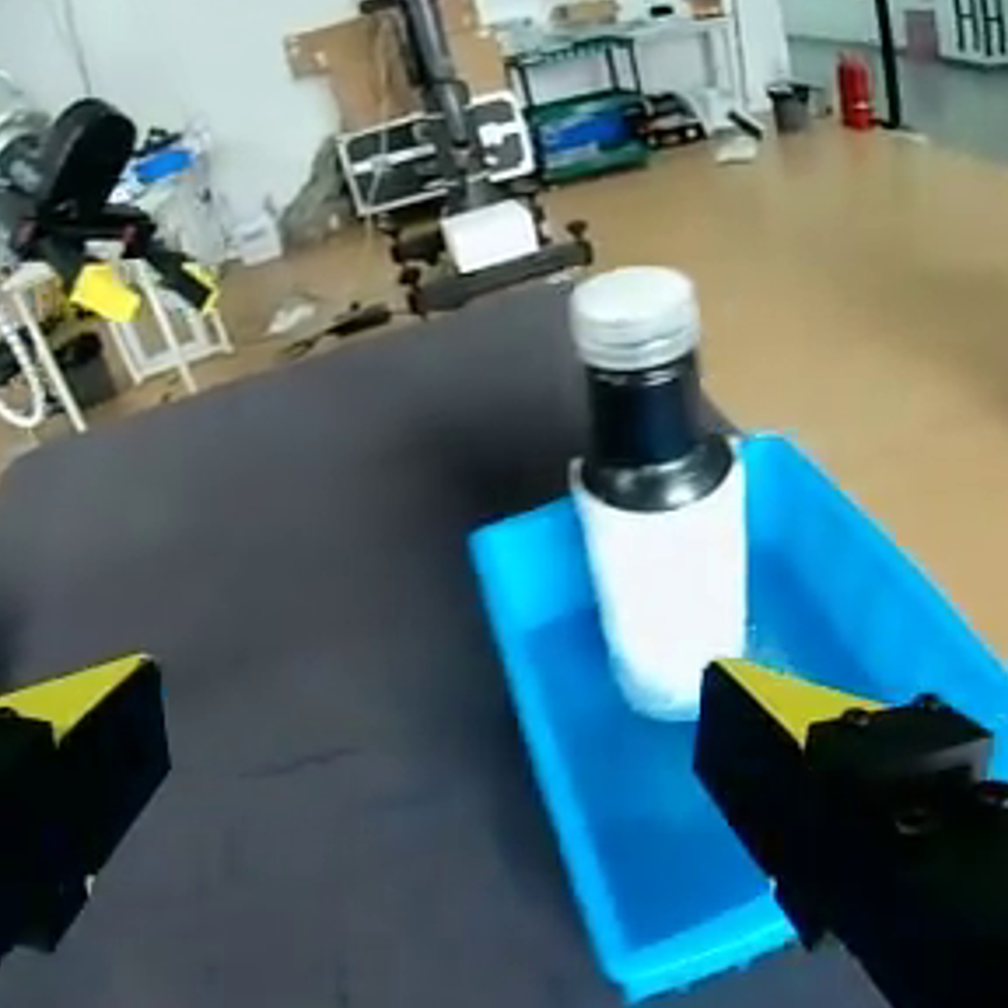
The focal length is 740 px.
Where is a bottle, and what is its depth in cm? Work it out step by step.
Pixel: (663, 477)
Opposite edges: (579, 511), (743, 473)
Size in the image = sqrt((743 - 579)**2 + (511 - 473)**2) = 168 px
Physical size ~ 6.3 cm
Depth = focal length * physical size / size in the image = 740 * 6.3 / 168 = 27.8 cm
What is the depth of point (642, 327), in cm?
23.1
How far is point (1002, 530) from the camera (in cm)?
121.6
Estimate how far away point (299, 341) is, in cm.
287.9
